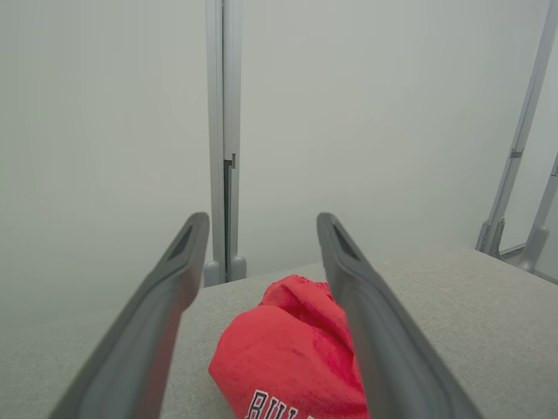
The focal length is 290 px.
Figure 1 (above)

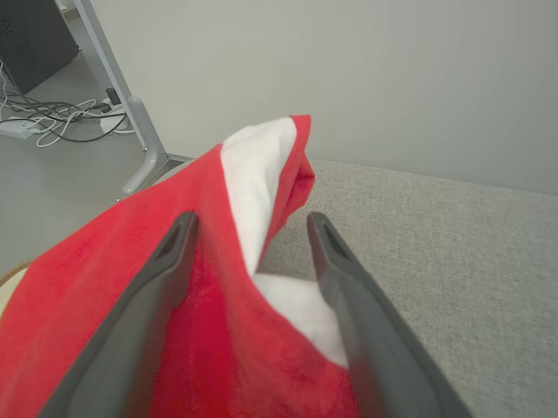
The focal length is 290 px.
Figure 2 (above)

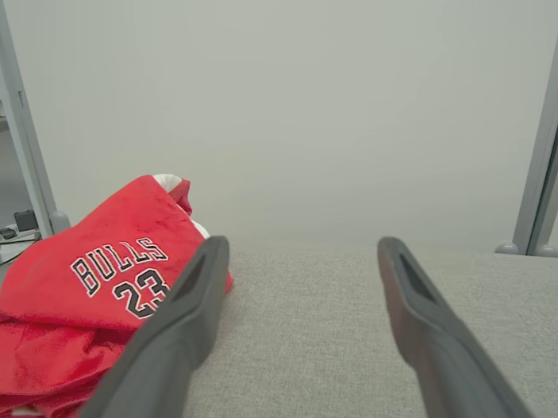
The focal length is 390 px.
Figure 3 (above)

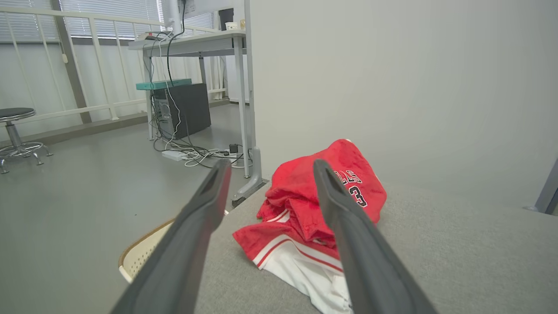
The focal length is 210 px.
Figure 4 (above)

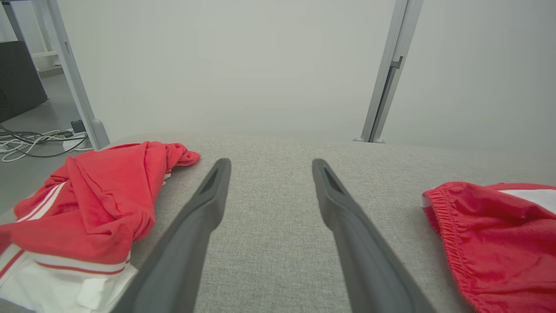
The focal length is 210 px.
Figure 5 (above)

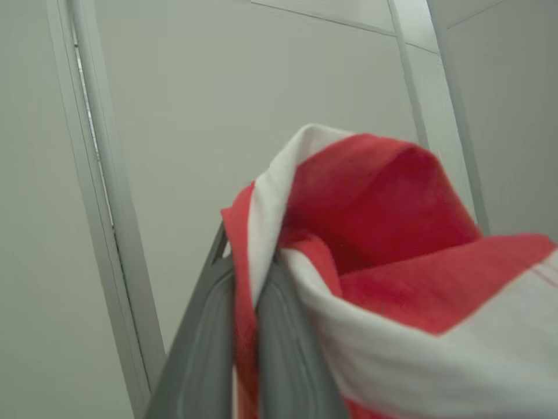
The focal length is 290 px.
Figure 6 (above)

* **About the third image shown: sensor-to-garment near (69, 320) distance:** 23.9 cm
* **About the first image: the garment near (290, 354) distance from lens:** 20.5 cm
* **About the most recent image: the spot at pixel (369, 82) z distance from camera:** 80.1 cm
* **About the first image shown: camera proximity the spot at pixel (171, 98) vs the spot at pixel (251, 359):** the spot at pixel (251, 359)
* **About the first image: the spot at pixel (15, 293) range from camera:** 52.7 cm
